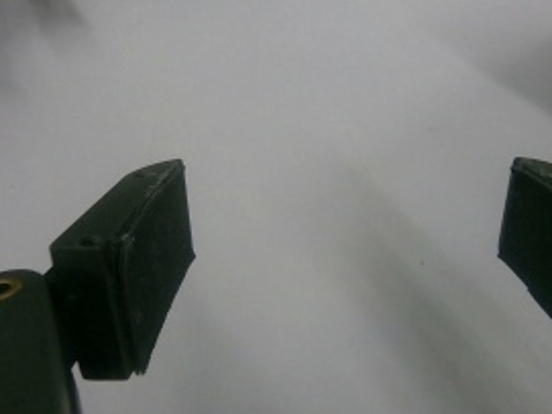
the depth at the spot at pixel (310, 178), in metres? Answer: 0.188 m
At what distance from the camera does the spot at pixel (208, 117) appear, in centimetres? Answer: 22.3 cm
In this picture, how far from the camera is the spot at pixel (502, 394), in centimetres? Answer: 12.8 cm
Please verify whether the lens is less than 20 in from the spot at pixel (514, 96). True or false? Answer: true
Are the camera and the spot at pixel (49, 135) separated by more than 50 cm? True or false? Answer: false
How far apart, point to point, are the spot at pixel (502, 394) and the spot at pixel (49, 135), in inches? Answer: 9.7 in
